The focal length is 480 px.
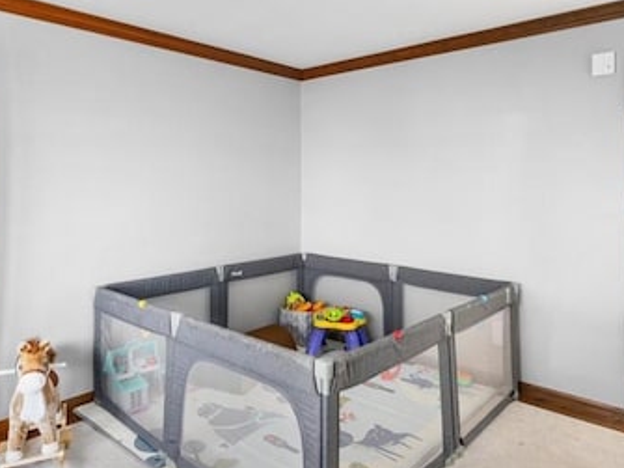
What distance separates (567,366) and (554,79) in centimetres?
173

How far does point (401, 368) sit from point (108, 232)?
194cm

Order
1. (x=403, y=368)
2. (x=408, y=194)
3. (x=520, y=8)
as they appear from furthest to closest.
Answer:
(x=408, y=194) > (x=520, y=8) > (x=403, y=368)

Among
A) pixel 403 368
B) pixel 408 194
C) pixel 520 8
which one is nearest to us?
pixel 403 368

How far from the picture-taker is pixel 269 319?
4.00 metres

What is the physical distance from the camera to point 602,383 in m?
2.87

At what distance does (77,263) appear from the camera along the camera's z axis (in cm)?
284

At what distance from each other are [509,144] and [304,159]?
180 centimetres

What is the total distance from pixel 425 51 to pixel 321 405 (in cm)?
260

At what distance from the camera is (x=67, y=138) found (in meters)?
2.73

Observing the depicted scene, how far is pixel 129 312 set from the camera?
102 inches

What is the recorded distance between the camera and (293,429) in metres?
1.89

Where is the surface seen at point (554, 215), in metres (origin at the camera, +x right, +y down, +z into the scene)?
(1.47, -0.13, 2.92)

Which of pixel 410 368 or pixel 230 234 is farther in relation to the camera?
pixel 230 234

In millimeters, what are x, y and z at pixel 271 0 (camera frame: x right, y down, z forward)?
(-230, -1299, 2519)

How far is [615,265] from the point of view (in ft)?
9.01

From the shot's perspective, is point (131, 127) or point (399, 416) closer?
point (399, 416)

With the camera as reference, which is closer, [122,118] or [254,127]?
[122,118]

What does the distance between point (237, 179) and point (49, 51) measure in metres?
1.56

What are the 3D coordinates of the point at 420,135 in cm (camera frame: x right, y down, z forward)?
(79, -74, 346)

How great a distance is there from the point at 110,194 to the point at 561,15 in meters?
2.95

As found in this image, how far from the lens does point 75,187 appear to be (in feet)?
9.16

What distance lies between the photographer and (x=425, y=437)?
236 centimetres
